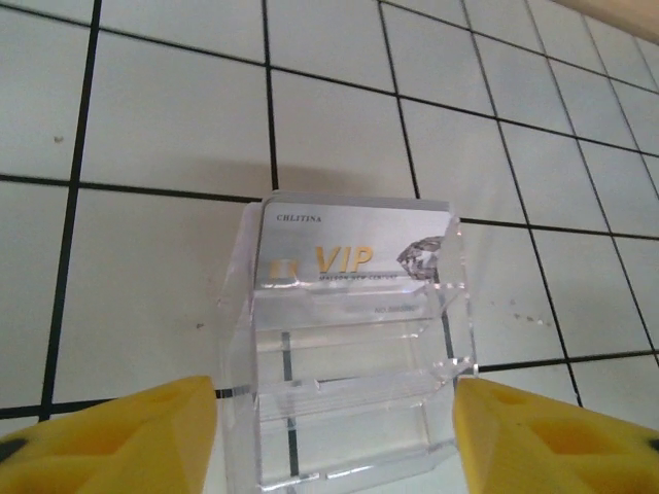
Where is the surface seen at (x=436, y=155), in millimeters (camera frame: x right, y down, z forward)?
(79, -68, 297)

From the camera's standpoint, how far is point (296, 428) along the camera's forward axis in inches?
7.49

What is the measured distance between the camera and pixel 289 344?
203mm

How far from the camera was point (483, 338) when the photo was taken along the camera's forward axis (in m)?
0.254

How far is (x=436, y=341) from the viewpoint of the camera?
23.5cm

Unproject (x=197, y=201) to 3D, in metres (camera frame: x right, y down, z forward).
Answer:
(-0.068, -0.025, 0.213)

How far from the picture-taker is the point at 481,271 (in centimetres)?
27.4

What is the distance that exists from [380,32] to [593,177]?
234 mm

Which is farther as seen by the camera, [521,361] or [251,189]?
[521,361]

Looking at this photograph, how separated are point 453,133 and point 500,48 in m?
0.144

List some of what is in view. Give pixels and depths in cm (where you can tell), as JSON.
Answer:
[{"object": "pale whitish-grey credit card", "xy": [350, 256], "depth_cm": 17.2}, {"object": "clear tiered acrylic stand", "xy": [350, 351]}]

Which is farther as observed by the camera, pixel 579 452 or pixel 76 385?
pixel 76 385

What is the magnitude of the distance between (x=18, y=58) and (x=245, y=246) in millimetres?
164

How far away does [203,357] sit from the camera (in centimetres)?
18.7

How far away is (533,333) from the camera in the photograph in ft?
0.893

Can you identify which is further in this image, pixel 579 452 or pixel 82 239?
pixel 82 239

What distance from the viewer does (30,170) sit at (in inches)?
7.34

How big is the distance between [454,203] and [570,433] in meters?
0.230
